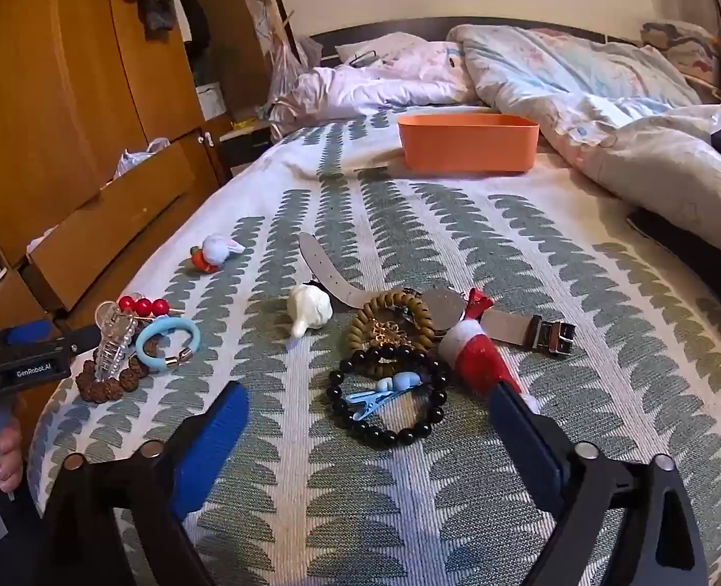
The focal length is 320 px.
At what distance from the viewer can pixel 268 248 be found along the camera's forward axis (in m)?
0.360

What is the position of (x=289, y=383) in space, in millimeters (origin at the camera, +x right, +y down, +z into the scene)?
(-47, 59, 201)

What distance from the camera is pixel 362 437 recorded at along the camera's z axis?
0.163 metres

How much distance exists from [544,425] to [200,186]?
1769mm

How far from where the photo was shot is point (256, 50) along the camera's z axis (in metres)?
1.365

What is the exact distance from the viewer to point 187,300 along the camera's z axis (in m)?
0.305

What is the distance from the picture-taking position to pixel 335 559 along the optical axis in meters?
0.109

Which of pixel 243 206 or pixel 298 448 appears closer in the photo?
pixel 298 448

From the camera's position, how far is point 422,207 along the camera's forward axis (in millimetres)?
317

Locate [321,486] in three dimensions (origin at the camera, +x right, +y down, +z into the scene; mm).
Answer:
(-21, 100, 142)

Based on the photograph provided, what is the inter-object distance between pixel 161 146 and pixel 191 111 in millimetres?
390

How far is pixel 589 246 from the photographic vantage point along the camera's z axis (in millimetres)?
229

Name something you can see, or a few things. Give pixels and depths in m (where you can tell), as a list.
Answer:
- orange bin [467,142]: 0.357 m
- black bead bracelet [387,394]
- tan coiled hair tie [374,322]
- crumpled duvet [606,106]: 0.362 m
- grey strap [333,276]: 0.239 m

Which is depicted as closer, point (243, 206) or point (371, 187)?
point (371, 187)

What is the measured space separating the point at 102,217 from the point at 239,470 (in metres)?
1.004

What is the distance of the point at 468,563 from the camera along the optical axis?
3.75 inches

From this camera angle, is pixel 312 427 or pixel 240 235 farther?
pixel 240 235

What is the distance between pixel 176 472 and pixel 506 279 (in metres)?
0.221
